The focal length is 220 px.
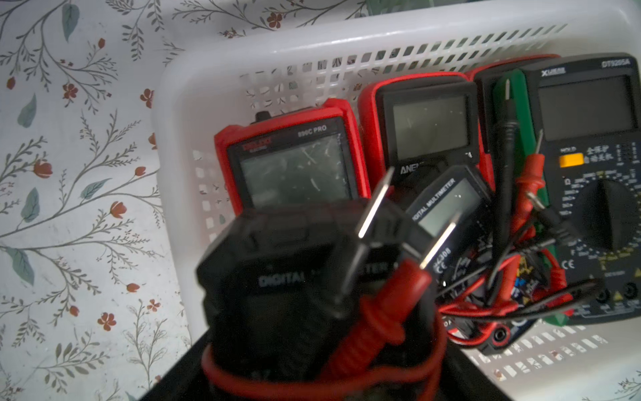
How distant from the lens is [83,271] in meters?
0.22

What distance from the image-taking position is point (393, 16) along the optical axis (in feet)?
0.45

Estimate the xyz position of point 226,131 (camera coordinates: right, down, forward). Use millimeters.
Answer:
(-50, -34, 121)

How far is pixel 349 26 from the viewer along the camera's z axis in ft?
0.44

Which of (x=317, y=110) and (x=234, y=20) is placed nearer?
(x=317, y=110)

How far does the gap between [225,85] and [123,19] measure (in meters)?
0.17

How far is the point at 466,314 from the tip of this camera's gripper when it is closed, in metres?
0.09

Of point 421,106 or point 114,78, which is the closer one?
point 421,106

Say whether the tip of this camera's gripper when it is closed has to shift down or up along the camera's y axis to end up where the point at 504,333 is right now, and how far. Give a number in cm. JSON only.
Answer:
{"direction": "down", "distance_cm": 2.7}

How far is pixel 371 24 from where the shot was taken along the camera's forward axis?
13.7 cm

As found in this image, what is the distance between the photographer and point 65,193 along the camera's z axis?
217 millimetres

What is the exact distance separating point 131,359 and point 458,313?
0.998 ft

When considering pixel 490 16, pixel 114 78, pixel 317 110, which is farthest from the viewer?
pixel 114 78

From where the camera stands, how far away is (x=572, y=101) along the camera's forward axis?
154 millimetres

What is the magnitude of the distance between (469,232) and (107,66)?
33.6 cm

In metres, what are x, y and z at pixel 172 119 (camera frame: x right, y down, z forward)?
(-0.089, -0.046, 0.136)

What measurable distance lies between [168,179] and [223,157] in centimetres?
4.0

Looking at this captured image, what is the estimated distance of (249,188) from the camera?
0.13 m

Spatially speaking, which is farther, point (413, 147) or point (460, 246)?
point (413, 147)

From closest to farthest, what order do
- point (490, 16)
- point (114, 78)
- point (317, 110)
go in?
1. point (317, 110)
2. point (490, 16)
3. point (114, 78)

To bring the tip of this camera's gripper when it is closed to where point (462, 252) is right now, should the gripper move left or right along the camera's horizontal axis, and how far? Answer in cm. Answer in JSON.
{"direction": "right", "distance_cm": 8.3}

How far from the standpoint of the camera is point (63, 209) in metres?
0.22

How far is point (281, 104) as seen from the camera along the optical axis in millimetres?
181

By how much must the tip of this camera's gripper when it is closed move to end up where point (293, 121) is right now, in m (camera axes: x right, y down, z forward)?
(-0.014, -0.089, 0.024)

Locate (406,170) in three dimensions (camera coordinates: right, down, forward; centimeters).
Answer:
(6.0, -1.9, 15.5)

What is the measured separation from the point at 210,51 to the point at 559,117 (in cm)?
23.0

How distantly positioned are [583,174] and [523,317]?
104mm
